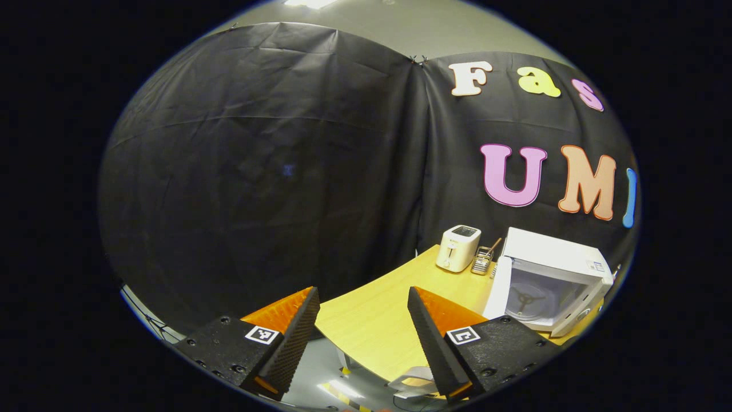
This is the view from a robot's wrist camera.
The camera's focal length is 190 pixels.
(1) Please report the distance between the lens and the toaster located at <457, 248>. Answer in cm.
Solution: 58.5 cm
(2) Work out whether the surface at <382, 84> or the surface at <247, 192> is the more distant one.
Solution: the surface at <382, 84>
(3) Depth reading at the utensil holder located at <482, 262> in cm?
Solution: 57.3 cm
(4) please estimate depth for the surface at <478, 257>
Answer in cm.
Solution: 59.4 cm
